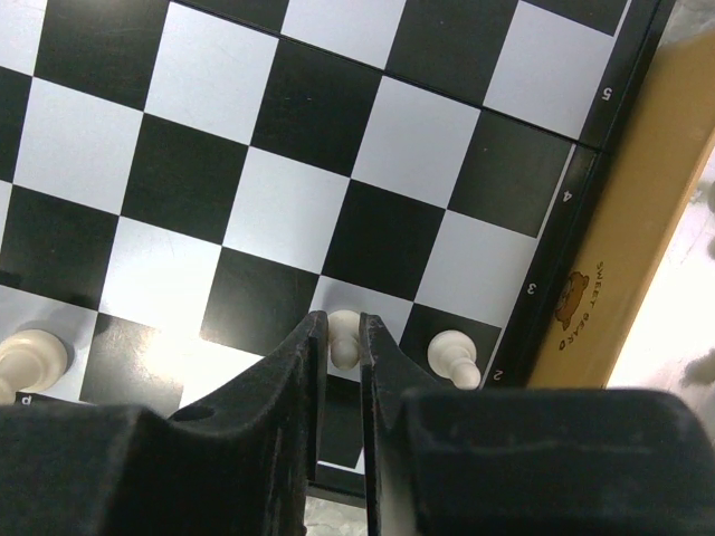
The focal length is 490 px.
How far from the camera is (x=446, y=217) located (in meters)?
0.153

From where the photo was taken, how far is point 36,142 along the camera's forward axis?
0.464 feet

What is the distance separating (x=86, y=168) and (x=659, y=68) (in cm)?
17.9

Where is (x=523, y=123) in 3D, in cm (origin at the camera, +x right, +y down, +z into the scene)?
(5.1, -4.5, 14.8)

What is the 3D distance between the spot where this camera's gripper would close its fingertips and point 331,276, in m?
0.017

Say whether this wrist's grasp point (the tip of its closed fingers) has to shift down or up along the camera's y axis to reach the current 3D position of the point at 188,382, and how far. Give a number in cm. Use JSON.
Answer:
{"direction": "down", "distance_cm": 2.0}

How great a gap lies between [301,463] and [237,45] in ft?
0.373

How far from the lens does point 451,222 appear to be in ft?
0.502

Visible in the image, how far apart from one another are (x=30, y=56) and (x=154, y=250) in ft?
0.209

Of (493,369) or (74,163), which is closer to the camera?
(74,163)

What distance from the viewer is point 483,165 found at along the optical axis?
0.150m

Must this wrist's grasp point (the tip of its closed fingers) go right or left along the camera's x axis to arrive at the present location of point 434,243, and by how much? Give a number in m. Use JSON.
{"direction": "right", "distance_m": 0.028}

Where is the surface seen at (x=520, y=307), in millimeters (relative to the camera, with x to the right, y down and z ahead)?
(54, 13, 161)

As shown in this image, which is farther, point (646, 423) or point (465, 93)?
point (465, 93)

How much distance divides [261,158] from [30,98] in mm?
68

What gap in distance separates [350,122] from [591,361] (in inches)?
3.88

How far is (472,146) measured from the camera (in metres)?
0.148

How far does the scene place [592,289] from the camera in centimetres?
14.8

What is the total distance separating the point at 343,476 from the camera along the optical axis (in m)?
0.170

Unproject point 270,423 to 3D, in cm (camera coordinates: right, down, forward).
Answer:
(-1.3, 2.3, 7.3)

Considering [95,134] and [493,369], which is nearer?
[95,134]

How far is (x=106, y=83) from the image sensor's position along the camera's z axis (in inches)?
5.48

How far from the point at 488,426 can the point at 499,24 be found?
0.461 ft

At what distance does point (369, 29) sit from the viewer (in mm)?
140

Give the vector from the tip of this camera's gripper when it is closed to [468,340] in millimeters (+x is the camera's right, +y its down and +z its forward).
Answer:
(40, 6, 8)
